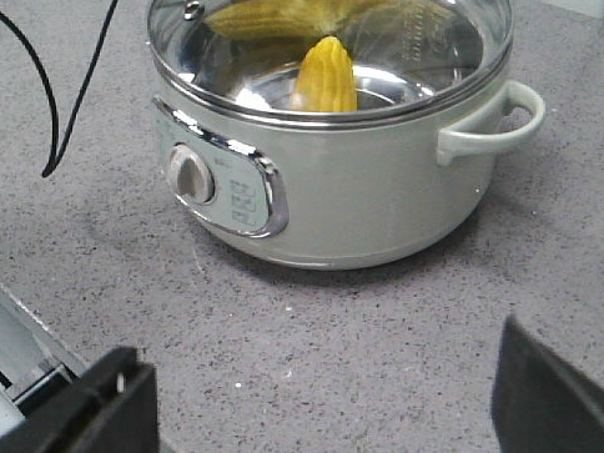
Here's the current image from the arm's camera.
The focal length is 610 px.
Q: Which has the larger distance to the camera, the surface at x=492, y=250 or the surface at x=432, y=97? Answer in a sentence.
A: It's the surface at x=492, y=250.
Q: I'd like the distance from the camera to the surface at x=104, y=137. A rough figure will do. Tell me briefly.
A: Somewhere near 557 mm.
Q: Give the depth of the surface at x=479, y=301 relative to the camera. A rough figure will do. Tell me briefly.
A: Estimated at 409 mm.
